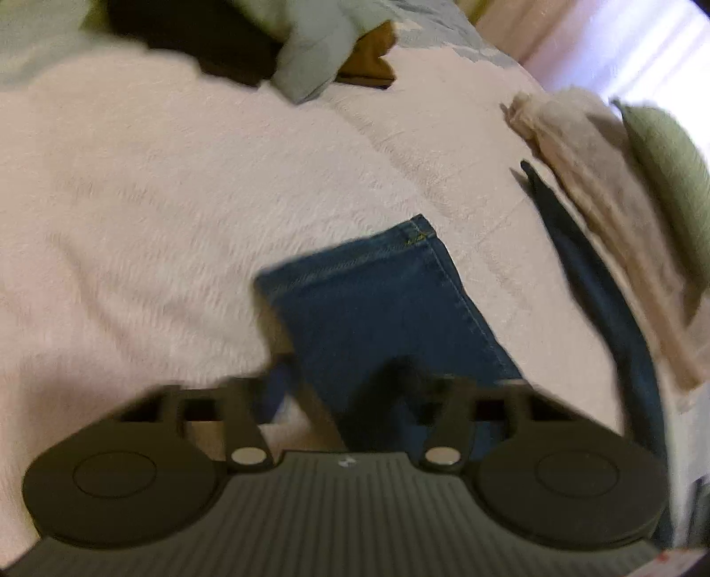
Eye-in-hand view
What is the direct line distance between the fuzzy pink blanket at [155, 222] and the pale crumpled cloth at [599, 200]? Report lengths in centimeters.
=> 59.8 centimeters.
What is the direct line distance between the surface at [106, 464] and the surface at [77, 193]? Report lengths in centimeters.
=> 13.5 centimeters.
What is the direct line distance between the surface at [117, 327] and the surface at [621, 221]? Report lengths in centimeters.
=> 65.1 centimeters.
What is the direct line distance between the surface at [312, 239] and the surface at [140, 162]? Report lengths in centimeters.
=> 10.6 centimeters.
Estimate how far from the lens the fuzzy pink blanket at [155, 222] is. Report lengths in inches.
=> 5.5 inches.
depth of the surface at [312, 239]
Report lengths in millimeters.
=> 178 millimeters.
